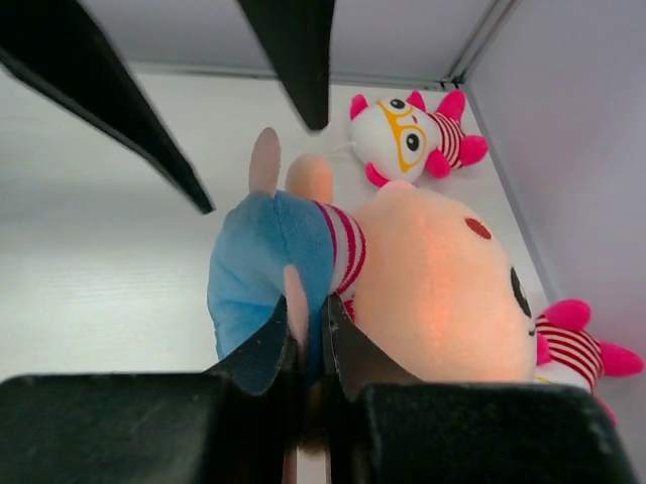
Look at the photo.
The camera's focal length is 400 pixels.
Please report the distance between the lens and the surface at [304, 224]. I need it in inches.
5.3 in
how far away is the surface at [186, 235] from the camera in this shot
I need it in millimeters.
455 mm
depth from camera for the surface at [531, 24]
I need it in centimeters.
57.5 cm
